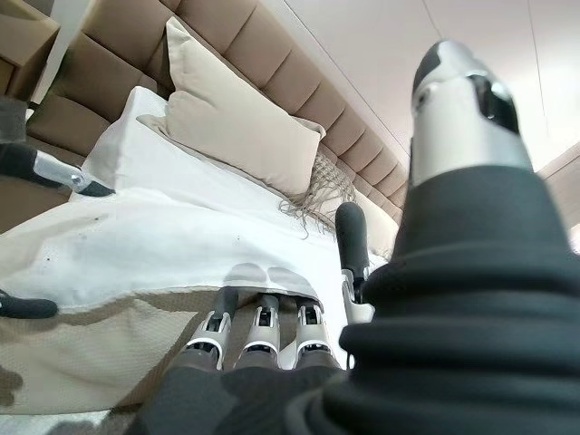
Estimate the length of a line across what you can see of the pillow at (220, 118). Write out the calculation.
True span ≈ 57.1 cm
Opposite edges: (173, 81), (308, 187)
Apparent span = √((308 − 173)² + (187 − 81)²) = 172 px
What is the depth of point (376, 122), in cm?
155.3
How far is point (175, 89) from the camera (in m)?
0.857
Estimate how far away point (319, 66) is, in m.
1.239
